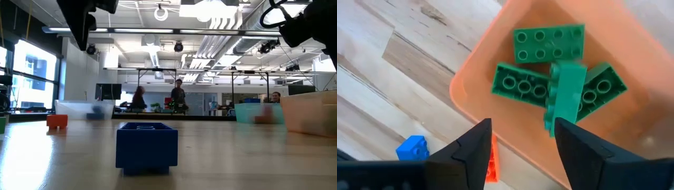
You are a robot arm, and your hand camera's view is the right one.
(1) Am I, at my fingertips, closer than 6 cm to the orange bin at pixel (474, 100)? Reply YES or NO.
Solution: NO
